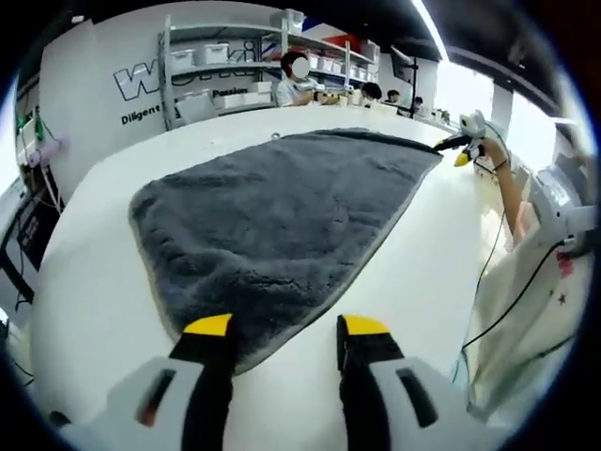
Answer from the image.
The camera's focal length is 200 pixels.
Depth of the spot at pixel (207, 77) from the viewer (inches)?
About 80.7 in.
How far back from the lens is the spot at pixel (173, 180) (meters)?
About 0.255 m.
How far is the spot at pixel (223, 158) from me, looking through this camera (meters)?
About 0.336 m.
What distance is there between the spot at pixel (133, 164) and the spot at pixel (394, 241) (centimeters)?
About 64.4 cm.
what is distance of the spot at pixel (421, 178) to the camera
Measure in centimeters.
About 30.3 cm.
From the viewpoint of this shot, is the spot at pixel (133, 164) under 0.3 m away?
Nope.
